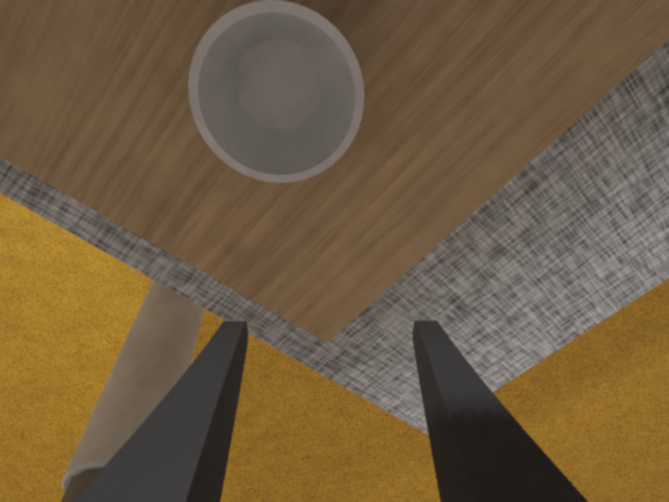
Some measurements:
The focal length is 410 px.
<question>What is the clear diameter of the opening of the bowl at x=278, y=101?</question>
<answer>about 7.6 centimetres</answer>
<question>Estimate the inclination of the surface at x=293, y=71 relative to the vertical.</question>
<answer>about 90 deg</answer>
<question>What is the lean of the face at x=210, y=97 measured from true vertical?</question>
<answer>about 18 deg</answer>
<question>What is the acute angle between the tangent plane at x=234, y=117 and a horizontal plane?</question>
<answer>about 60 deg</answer>
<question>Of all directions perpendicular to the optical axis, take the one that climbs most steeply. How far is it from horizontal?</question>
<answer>about 33 deg</answer>
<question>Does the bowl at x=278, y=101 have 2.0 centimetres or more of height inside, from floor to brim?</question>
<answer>yes</answer>
